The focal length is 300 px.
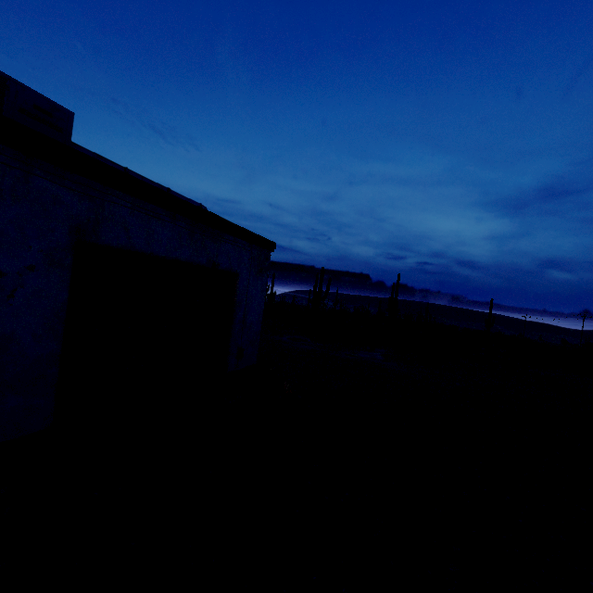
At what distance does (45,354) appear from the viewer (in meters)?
3.58

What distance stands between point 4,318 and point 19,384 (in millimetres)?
800

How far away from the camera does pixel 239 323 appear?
24.0ft

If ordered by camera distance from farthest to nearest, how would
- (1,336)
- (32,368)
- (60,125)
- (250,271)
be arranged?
(250,271), (60,125), (32,368), (1,336)

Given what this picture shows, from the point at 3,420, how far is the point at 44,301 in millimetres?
1354

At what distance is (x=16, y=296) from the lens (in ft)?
10.7

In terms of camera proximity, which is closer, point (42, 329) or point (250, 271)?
point (42, 329)

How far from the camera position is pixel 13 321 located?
10.7ft

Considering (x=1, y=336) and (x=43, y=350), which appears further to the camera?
(x=43, y=350)

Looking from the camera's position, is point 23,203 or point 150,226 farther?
point 150,226

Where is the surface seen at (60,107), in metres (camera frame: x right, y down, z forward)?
(-3.33, -2.66, 4.19)

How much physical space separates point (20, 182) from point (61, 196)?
39cm

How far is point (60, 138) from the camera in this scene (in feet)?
13.9

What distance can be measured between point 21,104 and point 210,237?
3.10 metres

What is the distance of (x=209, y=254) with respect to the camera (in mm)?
6016

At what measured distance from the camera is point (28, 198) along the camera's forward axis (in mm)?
3242

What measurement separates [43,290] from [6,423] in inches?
60.1

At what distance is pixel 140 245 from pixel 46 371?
6.71ft

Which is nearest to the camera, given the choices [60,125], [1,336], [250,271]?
[1,336]

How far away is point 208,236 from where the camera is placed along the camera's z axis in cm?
590

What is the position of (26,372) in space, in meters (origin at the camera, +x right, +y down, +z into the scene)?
(-3.12, 0.88, 3.42)

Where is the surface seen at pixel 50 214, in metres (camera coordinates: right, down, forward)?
(-2.86, -0.95, 3.45)

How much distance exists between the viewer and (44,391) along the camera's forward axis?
361 cm
